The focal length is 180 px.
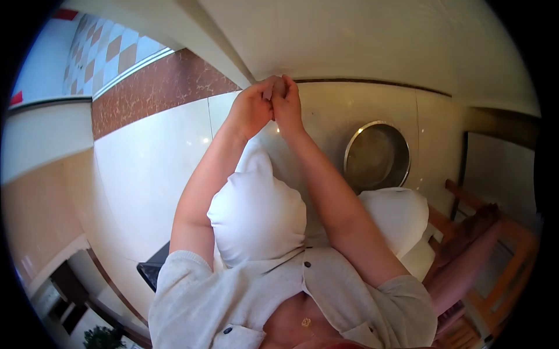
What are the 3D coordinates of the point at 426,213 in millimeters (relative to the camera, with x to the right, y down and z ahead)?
(312, 76, 264)

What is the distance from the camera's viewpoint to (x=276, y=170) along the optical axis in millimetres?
597

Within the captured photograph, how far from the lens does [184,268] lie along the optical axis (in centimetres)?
19.7

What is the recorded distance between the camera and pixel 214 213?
0.256m

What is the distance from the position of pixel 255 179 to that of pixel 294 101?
197 mm

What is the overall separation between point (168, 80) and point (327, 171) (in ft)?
2.115

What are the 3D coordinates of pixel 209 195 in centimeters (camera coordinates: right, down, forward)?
(-11.6, 3.4, 30.5)

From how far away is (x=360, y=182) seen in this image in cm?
58.6

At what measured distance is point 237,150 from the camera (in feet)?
1.045

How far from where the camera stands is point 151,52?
0.480m

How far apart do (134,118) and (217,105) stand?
405 millimetres

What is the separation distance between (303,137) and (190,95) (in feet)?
1.518

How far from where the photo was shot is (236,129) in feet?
0.998

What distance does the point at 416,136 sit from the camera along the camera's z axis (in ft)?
1.769

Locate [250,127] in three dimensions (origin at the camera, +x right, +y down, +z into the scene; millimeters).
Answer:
(-44, -89, 319)

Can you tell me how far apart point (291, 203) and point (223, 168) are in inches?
5.51

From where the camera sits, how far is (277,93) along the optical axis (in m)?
0.341

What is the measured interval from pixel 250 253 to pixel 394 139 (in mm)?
609
